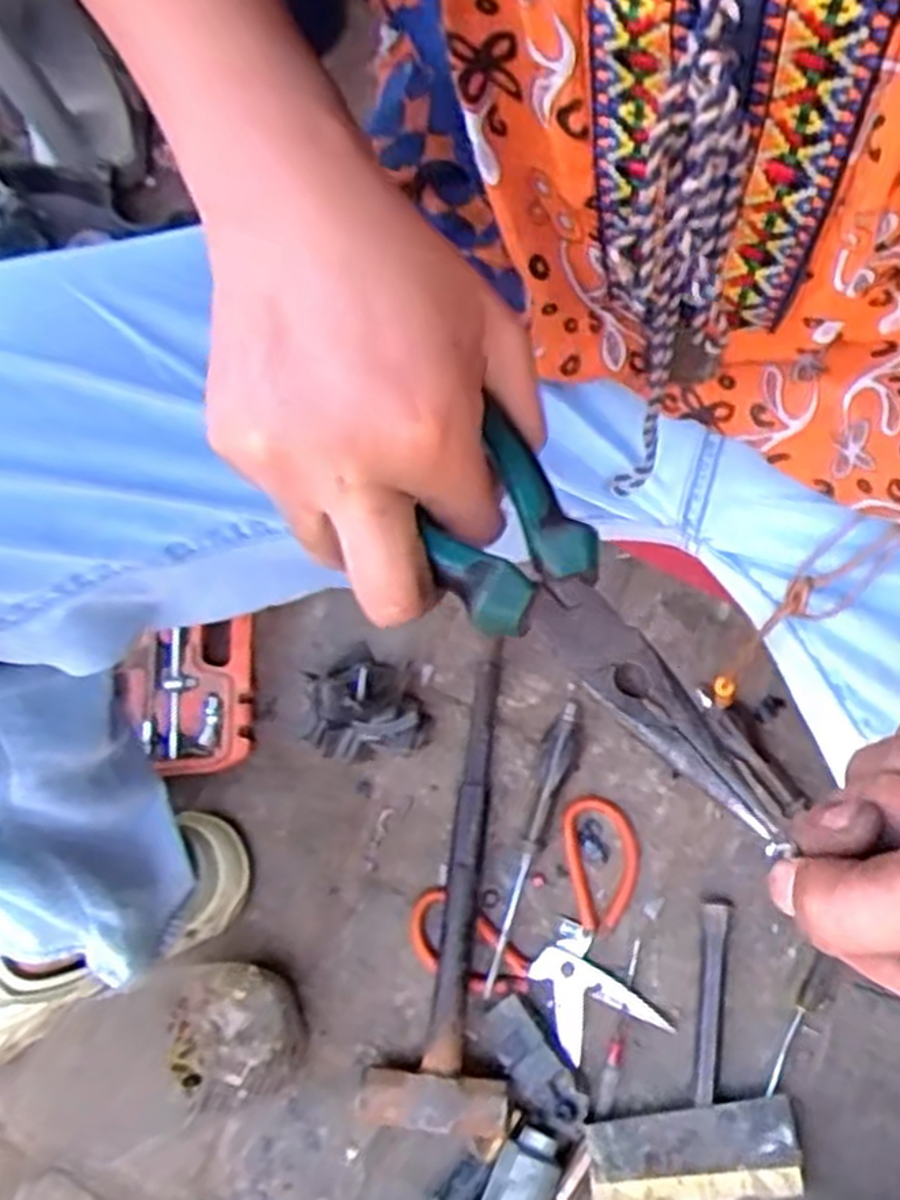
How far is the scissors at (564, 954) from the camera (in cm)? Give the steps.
Edge pixels: (585, 793), (671, 1034)
Physical size across the line of sight ≈ 18.3 cm
Size in the image = √((671 − 585)² + (1034 − 793)²) = 256 px
Focal length ≈ 950 px
Distance = focal length × physical size ÷ size in the image = 950 × 18.3 ÷ 256 = 67.9 cm
